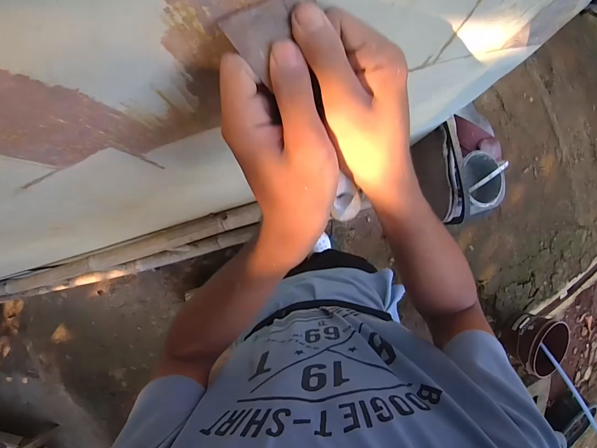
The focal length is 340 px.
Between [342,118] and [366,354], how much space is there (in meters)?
0.27

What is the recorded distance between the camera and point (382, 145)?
0.650 feet

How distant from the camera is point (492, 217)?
5.818 ft

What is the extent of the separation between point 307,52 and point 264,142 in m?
0.06

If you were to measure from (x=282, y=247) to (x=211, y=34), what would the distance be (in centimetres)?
14.5

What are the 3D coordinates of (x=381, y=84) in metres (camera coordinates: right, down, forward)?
(0.052, -0.079, 0.182)

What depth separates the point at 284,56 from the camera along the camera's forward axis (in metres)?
0.17

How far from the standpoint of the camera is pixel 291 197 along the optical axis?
0.20 m

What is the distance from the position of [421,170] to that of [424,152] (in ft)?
0.20

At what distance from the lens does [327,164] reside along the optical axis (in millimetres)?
195

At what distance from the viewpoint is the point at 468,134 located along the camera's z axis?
3.840ft

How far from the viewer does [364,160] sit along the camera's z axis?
0.21 metres

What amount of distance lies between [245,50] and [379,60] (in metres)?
0.08

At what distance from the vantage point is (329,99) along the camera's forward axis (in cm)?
18.3

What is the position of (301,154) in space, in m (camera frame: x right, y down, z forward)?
(0.002, -0.038, 0.188)

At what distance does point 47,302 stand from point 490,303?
8.755 ft

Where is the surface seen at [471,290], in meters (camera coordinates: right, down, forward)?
(0.197, 0.074, 0.339)

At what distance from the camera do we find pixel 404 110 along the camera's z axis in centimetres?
19.7
